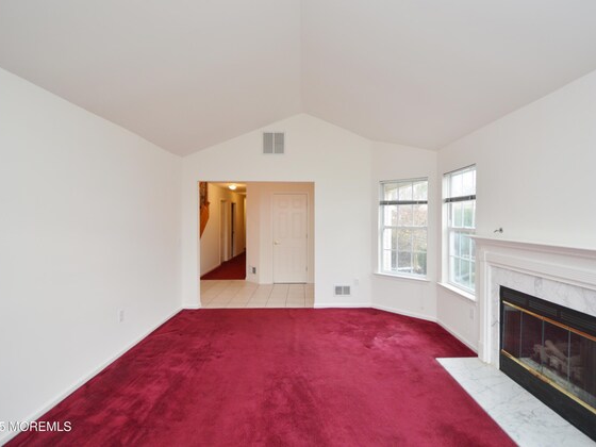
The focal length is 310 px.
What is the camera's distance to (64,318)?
8.09ft

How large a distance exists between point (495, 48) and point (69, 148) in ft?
10.7

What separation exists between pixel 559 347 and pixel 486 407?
682 millimetres

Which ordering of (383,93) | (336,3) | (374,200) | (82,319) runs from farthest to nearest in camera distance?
1. (374,200)
2. (383,93)
3. (82,319)
4. (336,3)

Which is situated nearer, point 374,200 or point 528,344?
point 528,344

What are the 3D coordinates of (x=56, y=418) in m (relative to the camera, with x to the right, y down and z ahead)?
(-1.67, 1.35, 2.20)

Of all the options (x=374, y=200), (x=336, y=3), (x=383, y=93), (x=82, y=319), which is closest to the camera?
(x=336, y=3)

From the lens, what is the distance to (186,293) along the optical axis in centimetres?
486

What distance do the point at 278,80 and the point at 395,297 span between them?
131 inches

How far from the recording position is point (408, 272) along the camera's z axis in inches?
175

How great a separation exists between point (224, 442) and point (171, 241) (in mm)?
3072

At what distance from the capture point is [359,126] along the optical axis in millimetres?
4349

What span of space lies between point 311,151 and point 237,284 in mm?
3280

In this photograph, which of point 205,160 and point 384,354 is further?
point 205,160

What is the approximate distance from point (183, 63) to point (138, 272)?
2.30m

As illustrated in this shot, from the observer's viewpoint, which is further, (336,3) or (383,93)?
(383,93)

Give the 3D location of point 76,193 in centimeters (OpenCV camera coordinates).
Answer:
(-182, -25, 261)

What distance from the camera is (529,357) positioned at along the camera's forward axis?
8.04ft

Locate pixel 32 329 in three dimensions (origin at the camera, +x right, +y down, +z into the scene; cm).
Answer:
(-181, 72, 217)

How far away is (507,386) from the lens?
2461 millimetres

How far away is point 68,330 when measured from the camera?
2506 millimetres

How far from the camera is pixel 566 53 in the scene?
1.85 m

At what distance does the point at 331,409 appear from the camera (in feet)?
7.40
